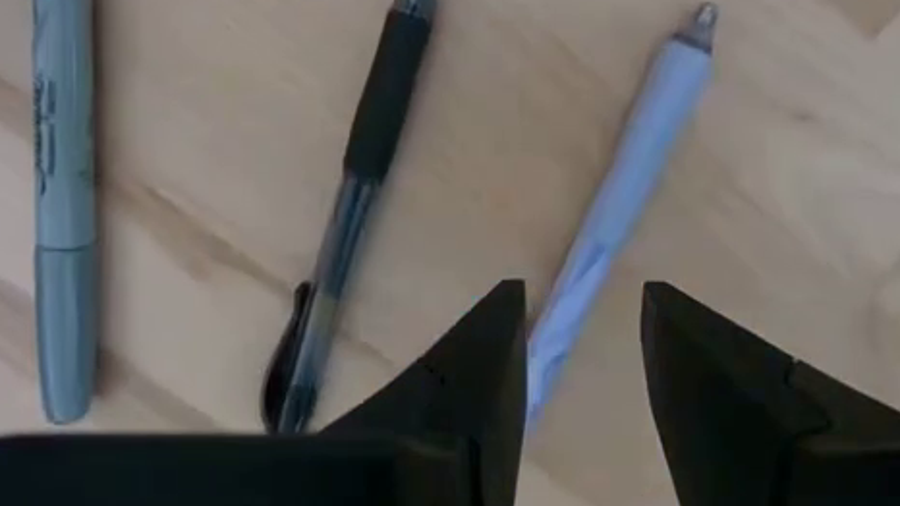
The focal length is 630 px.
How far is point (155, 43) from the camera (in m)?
0.150
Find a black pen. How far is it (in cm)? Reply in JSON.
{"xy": [354, 196], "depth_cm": 15.5}
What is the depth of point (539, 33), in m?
0.149
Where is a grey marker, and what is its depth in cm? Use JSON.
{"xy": [60, 138], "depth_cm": 14.9}
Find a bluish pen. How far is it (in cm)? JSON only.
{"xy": [618, 196], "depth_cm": 15.4}
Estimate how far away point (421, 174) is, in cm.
15.7
